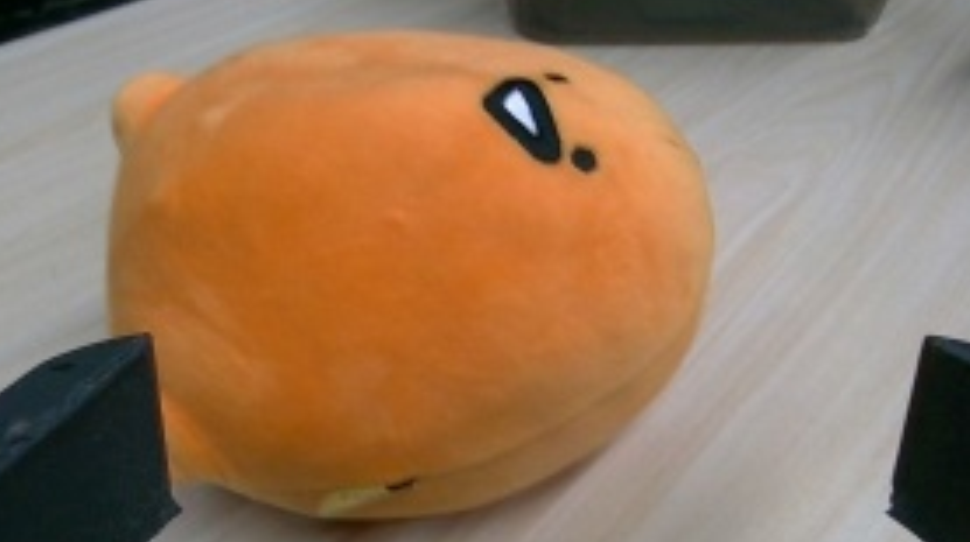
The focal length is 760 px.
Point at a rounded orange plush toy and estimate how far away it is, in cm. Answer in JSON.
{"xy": [414, 232], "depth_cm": 14.5}
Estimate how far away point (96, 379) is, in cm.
7.7
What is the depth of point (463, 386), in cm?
15.0
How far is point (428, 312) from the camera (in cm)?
14.7
